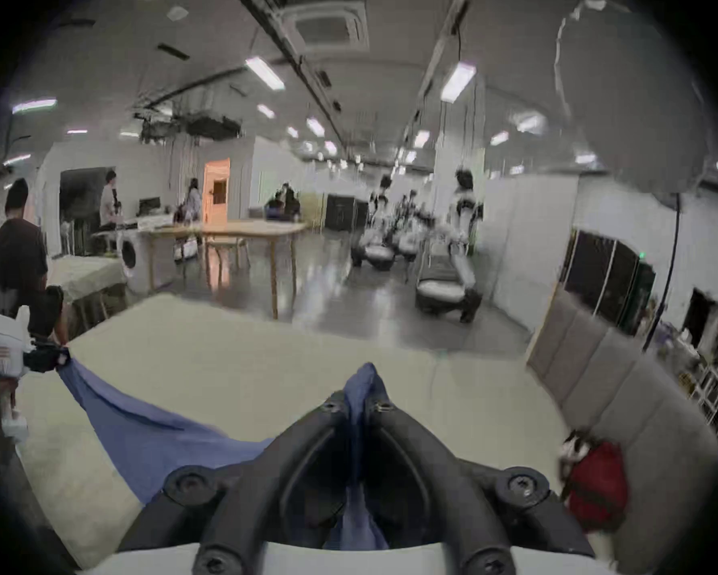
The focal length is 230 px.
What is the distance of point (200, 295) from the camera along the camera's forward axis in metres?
2.15

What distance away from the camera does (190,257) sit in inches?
130.04

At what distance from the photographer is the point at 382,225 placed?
11.707 ft

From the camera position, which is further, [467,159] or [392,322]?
[467,159]

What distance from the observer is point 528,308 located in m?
2.15

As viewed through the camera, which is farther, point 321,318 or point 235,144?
point 235,144

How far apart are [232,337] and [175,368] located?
0.879 feet

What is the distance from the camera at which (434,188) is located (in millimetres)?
5042

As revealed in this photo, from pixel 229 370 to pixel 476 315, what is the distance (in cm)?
261.1

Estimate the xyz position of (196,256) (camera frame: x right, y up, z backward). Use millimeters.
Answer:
(-3058, 621, -3579)

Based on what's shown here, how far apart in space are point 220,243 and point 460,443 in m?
3.22

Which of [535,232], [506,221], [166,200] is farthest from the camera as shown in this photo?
[166,200]

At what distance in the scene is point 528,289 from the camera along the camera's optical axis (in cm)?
217.4

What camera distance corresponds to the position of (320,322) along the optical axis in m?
2.00

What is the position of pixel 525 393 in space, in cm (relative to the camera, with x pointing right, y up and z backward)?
(62.2, -38.5, -64.0)

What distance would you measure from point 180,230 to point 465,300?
9.213 feet

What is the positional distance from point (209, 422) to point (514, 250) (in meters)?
3.19

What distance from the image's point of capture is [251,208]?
20.329 ft

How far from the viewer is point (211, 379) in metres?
0.57

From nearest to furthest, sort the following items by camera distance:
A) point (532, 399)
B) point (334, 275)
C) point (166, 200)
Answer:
point (532, 399) → point (334, 275) → point (166, 200)

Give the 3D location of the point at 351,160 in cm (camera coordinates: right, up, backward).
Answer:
(-26.5, 442.9, -724.8)

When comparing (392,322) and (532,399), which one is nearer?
(532,399)

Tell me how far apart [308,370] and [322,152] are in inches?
324.98
